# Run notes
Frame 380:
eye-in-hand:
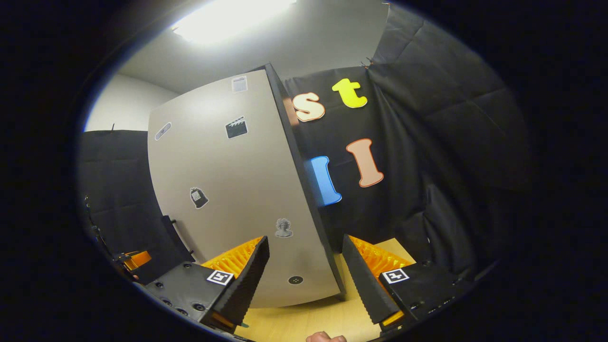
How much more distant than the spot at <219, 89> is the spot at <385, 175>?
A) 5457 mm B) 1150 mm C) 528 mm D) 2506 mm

C

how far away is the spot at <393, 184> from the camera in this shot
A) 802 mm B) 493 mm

A

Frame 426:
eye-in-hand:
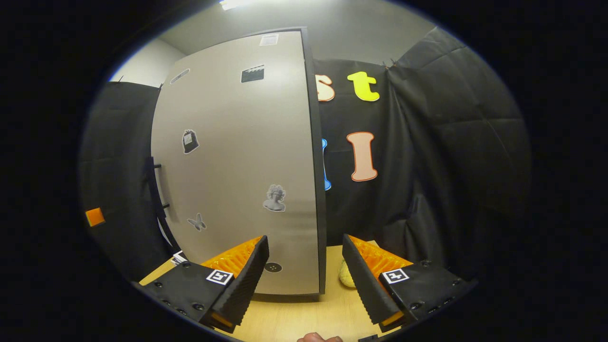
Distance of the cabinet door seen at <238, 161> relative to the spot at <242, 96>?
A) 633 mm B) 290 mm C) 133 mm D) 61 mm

C

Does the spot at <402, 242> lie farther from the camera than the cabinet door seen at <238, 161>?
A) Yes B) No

A

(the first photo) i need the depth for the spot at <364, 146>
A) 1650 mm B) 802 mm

B

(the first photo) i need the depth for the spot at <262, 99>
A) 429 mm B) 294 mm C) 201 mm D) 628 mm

B

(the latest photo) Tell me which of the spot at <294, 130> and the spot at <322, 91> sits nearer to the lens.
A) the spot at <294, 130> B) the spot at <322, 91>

A

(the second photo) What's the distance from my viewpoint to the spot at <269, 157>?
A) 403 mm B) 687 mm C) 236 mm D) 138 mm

C

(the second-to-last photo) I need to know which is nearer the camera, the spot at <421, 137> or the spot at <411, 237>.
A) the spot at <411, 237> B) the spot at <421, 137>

B

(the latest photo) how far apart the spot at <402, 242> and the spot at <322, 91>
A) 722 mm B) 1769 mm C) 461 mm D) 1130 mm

D

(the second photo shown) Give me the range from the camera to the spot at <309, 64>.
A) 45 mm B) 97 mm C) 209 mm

C

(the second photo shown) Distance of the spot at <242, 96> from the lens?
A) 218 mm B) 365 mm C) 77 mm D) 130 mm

A

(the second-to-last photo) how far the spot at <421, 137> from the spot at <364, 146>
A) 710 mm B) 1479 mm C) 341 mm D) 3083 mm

C

